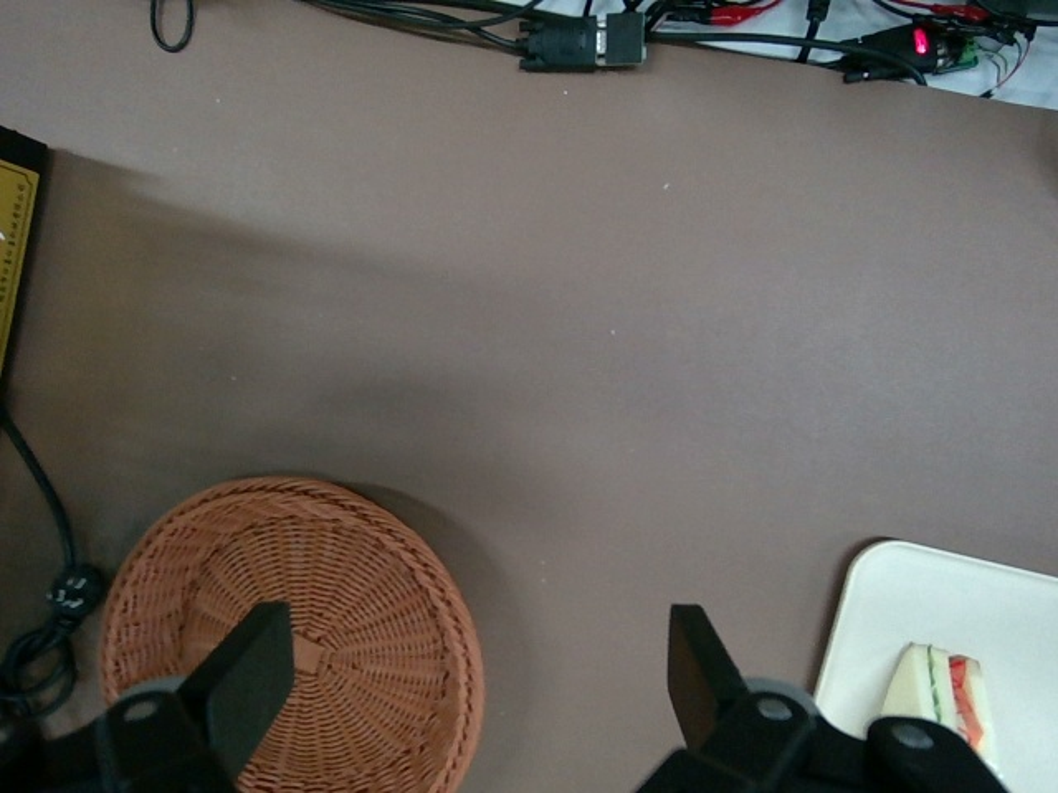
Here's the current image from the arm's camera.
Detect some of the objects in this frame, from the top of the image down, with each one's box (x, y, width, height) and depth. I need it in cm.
black cable connector: [521, 13, 125, 60]; 45.3 cm
brown wicker basket: [101, 477, 383, 316]; 49.6 cm
white tray: [815, 542, 243, 251]; 46.7 cm
black power plug: [46, 563, 61, 60]; 50.6 cm
sandwich: [879, 644, 119, 131]; 45.6 cm

